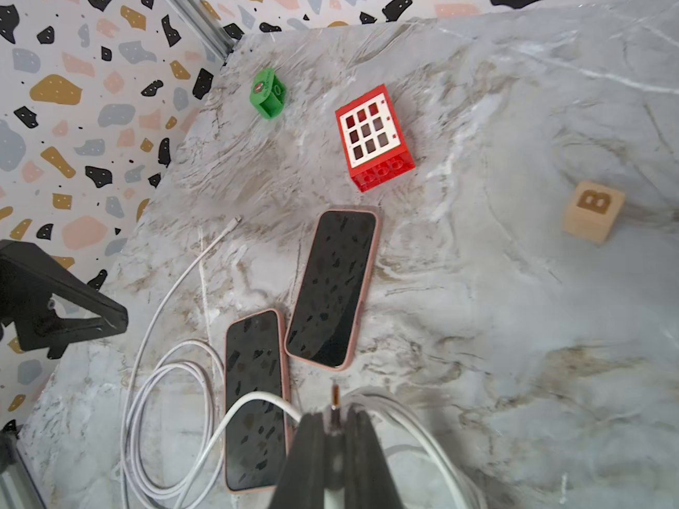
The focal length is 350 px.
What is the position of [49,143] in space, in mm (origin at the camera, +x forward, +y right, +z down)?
(512, -439, -158)

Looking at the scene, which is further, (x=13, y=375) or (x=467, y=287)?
(x=13, y=375)

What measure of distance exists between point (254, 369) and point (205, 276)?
0.15 meters

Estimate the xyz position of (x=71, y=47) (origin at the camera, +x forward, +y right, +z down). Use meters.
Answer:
(0.500, -0.403, -0.290)

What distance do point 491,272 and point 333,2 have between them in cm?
42.6

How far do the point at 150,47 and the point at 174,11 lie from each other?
0.247 ft

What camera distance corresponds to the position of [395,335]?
31.6cm

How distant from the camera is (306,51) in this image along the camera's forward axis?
517 millimetres

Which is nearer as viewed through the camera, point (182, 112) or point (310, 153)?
point (310, 153)

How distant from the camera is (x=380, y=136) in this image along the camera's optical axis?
0.36 metres

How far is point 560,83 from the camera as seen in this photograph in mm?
322

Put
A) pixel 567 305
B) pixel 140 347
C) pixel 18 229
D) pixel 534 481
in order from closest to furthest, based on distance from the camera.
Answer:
1. pixel 534 481
2. pixel 567 305
3. pixel 140 347
4. pixel 18 229

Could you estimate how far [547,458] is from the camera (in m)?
0.24

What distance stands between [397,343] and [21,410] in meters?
0.65

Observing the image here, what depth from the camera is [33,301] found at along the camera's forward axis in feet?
0.70

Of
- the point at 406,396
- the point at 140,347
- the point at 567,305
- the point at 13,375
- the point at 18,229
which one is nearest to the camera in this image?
the point at 567,305

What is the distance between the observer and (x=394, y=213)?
1.172 ft

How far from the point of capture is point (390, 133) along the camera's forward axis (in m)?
0.35

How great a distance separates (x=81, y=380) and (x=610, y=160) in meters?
0.66

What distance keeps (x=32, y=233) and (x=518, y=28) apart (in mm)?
711

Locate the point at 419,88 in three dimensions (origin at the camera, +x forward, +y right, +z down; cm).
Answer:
(39.5, 9.3, -18.1)

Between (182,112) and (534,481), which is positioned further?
(182,112)

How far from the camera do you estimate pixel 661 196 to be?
25.9 centimetres
